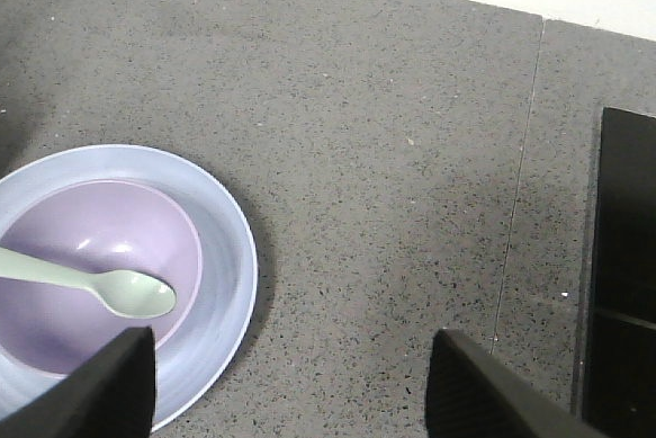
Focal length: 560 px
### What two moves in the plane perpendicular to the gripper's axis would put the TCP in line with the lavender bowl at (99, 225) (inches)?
Left by 5.4 in / down by 2.8 in

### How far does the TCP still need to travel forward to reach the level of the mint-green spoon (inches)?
Approx. 9.2 in

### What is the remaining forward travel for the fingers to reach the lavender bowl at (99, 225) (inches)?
Approx. 10.8 in

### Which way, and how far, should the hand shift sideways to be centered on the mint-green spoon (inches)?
Left by 4.3 in

